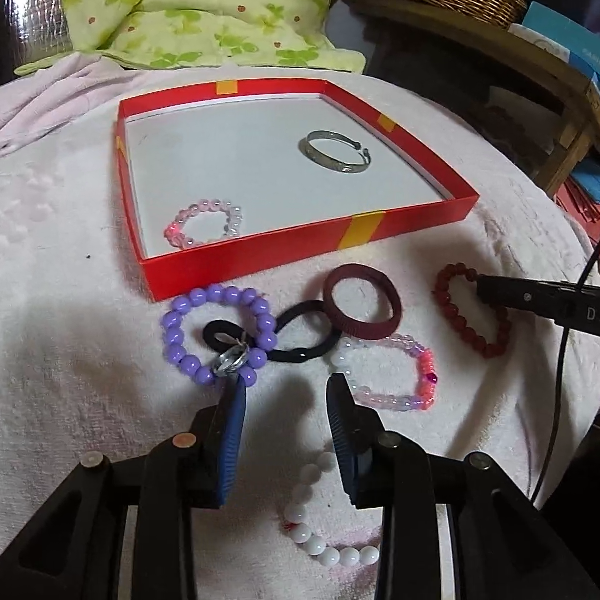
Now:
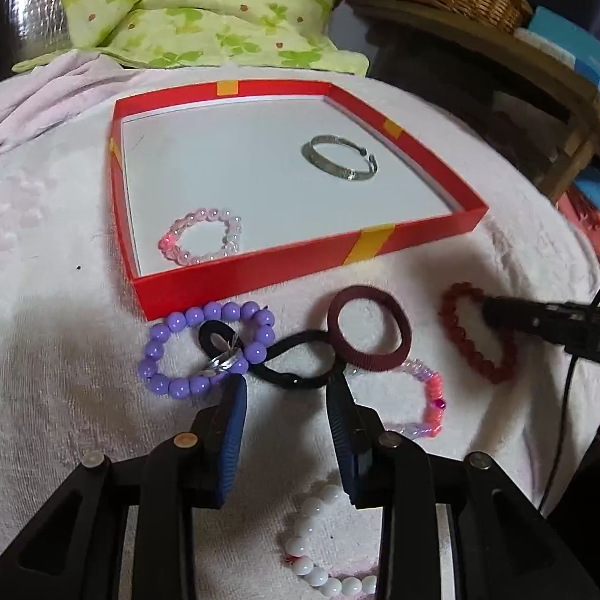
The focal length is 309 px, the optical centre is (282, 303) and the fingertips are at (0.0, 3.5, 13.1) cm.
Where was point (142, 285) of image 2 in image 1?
[150, 265]
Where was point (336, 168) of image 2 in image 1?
[332, 161]
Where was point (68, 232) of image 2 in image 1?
[77, 224]
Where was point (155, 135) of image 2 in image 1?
[159, 133]
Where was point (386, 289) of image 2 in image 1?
[379, 270]
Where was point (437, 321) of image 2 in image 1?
[430, 300]
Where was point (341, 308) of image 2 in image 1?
[335, 284]
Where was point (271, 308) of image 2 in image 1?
[268, 292]
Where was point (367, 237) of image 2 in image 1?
[360, 221]
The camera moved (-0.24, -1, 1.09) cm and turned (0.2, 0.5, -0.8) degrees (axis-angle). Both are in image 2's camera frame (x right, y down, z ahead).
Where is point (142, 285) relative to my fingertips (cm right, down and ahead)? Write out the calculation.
In image 1: (150, 265)
Lens distortion: small
Corrected for the turn = (150, 265) rotated by (-0.2, -0.5, 0.8) degrees = (147, 264)
Shift in y = 264 - 285 = -21 px
Pixels from centre = 264 - 303 = -39 px
Depth = (focal length × move down - pixels from centre × move ahead) / shift = (309 × (-1) - (-39) × 1.09) / (-21) = (-309 - (-42.51)) / (-21) = -266.49 / (-21) = 12.7 cm
Right of the camera ≈ -6.2 cm
Down from the camera ≈ -0.8 cm
From the fingertips = (right, down, depth) - fingertips = (-6.2, -0.8, 12.7) - (0.0, 3.5, 13.1) = (-6.2, -4.3, -0.4) cm
Between the fingers? no
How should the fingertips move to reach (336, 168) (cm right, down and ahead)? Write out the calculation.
In image 1: (332, 161)
Lens distortion: too large to triangulate
Depth by eye ≈ 22.3 cm
Right of the camera ≈ 4.2 cm
Down from the camera ≈ -10.6 cm
From the fingertips = (right, down, depth) - fingertips = (4.2, -10.6, 22.3) - (0.0, 3.5, 13.1) = (4.2, -14.1, 9.2) cm
Between the fingers? no
